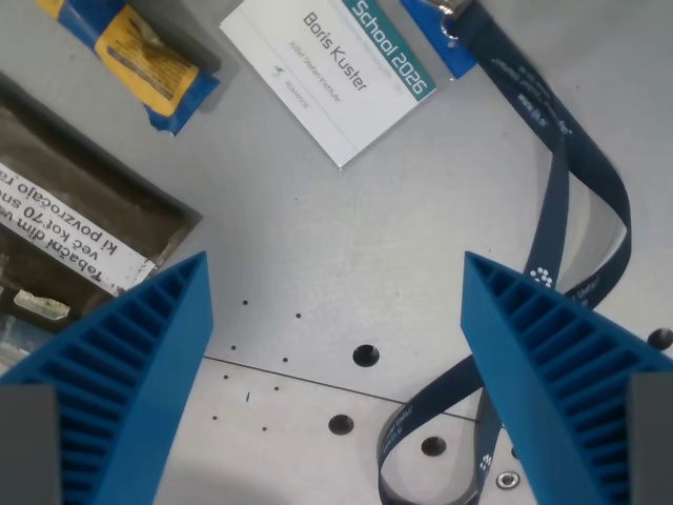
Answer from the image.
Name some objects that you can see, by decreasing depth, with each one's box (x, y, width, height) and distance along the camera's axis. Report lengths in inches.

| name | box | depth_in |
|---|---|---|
| brown tobacco pouch | [0, 85, 197, 246] | 15.2 |
| dark blue lanyard | [378, 2, 253, 503] | 14.4 |
| blue plastic badge holder | [401, 0, 75, 78] | 13.4 |
| yellow blue snack wrapper | [36, 0, 183, 135] | 12.9 |

